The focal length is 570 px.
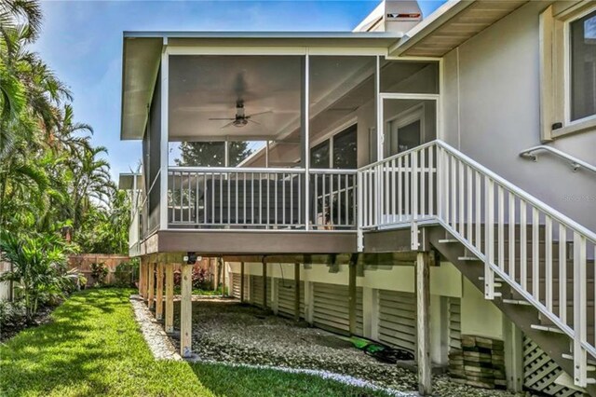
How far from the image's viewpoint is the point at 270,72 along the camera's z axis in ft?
29.9

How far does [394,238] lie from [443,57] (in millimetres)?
3161

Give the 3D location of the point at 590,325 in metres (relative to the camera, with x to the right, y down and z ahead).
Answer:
(2.38, 1.03, 4.64)

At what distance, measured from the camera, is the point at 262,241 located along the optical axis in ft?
25.8

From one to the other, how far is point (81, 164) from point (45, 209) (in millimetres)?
12045

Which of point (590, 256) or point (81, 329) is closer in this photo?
point (590, 256)

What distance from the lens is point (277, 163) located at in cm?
1528

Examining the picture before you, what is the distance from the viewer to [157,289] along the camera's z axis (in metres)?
12.6

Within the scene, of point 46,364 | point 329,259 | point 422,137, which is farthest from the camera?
point 329,259

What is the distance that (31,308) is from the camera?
38.8ft

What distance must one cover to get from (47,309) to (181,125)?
220 inches

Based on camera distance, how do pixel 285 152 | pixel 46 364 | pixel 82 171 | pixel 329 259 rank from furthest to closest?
pixel 82 171 → pixel 285 152 → pixel 329 259 → pixel 46 364

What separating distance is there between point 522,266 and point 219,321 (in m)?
9.19

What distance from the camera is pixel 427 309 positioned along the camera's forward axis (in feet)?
21.6

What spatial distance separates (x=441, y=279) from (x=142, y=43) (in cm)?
535

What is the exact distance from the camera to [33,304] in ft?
40.0

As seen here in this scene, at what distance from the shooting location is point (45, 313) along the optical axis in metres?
13.0

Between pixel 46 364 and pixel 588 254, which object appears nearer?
pixel 588 254

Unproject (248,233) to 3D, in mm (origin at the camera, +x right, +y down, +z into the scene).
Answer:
(-684, 479, 7852)

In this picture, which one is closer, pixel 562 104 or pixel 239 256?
pixel 562 104

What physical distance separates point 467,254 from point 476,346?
1945mm

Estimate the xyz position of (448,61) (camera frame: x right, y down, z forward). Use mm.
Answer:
(2238, -2044, 8516)

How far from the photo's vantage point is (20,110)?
9625 mm
